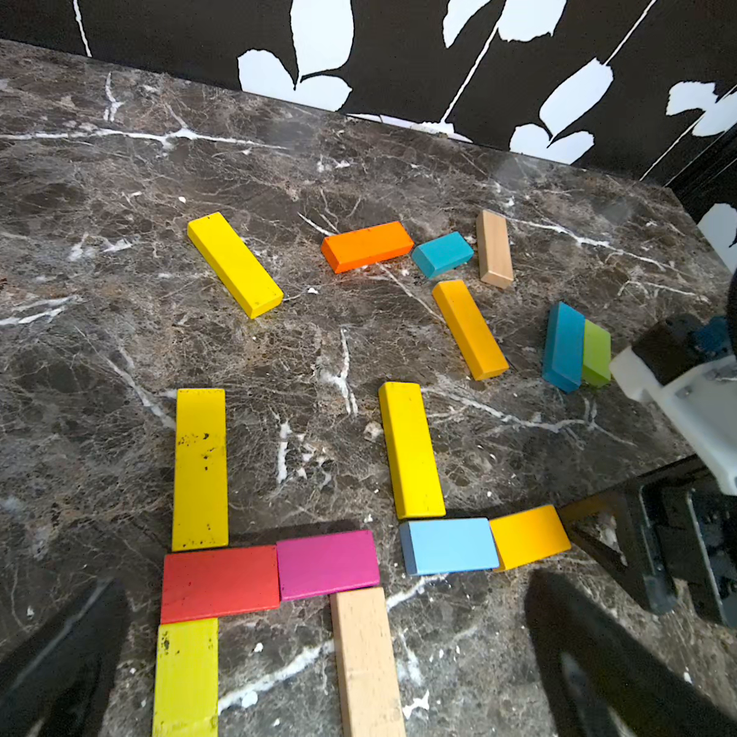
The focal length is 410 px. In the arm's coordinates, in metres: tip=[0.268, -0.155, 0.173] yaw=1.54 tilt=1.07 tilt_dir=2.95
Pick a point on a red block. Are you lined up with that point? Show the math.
Red block: at (219, 584)
Spot straight below the gripper: (234, 623)
Offset right in the image ~ -0.011 m
Offset up in the image ~ 0.016 m
Image right, in the arm's axes = (cos(yaw), sin(yaw)) = (cos(1.54), sin(1.54)) = (0.031, 1.000)
Image up, in the arm's axes = (-sin(yaw), cos(yaw)) = (-1.000, 0.031)
Move = offset right * image right + offset up * image up = -0.011 * (0.031, 1.000) + 0.016 * (-1.000, 0.031) = (-0.016, -0.011) m
New position = tip + move = (0.268, -0.155) + (-0.016, -0.011) = (0.252, -0.166) m
Length of the move = sqrt((-0.016)**2 + (-0.011)**2) = 0.019 m
Lined up (within 0.02 m)? 0.019 < 0.02, so yes
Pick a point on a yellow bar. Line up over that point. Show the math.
Yellow bar: at (199, 468)
Spot straight below the gripper: (234, 623)
Offset right in the image ~ -0.030 m
Offset up in the image ~ 0.072 m
Image right, in the arm's axes = (cos(yaw), sin(yaw)) = (cos(1.54), sin(1.54)) = (0.031, 1.000)
Image up, in the arm's axes = (-sin(yaw), cos(yaw)) = (-1.000, 0.031)
Move = offset right * image right + offset up * image up = -0.030 * (0.031, 1.000) + 0.072 * (-1.000, 0.031) = (-0.073, -0.028) m
New position = tip + move = (0.268, -0.155) + (-0.073, -0.028) = (0.195, -0.183) m
Length of the move = sqrt((-0.073)**2 + (-0.028)**2) = 0.078 m
Lined up before moving (within 0.02 m)? 0.078 >= 0.02, so no
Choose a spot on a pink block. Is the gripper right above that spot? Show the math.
Pink block: at (327, 565)
Spot straight below the gripper: (234, 623)
Offset right in the image ~ 0.047 m
Offset up in the image ~ 0.026 m
Image right, in the arm's axes = (cos(yaw), sin(yaw)) = (cos(1.54), sin(1.54)) = (0.031, 1.000)
Image up, in the arm's axes = (-sin(yaw), cos(yaw)) = (-1.000, 0.031)
Move = offset right * image right + offset up * image up = 0.047 * (0.031, 1.000) + 0.026 * (-1.000, 0.031) = (-0.025, 0.048) m
New position = tip + move = (0.268, -0.155) + (-0.025, 0.048) = (0.243, -0.107) m
Length of the move = sqrt((-0.025)**2 + 0.048**2) = 0.054 m
Lined up (within 0.02 m)? 0.054 >= 0.02, so no
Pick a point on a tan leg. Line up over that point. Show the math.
Tan leg: at (366, 664)
Spot straight below the gripper: (234, 623)
Offset right in the image ~ 0.071 m
Offset up in the image ~ -0.017 m
Image right, in the arm's axes = (cos(yaw), sin(yaw)) = (cos(1.54), sin(1.54)) = (0.031, 1.000)
Image up, in the arm's axes = (-sin(yaw), cos(yaw)) = (-1.000, 0.031)
Move = offset right * image right + offset up * image up = 0.071 * (0.031, 1.000) + (-0.017) * (-1.000, 0.031) = (0.019, 0.070) m
New position = tip + move = (0.268, -0.155) + (0.019, 0.070) = (0.287, -0.085) m
Length of the move = sqrt(0.019**2 + 0.070**2) = 0.073 m
Lined up before moving (within 0.02 m)? 0.073 >= 0.02, so no
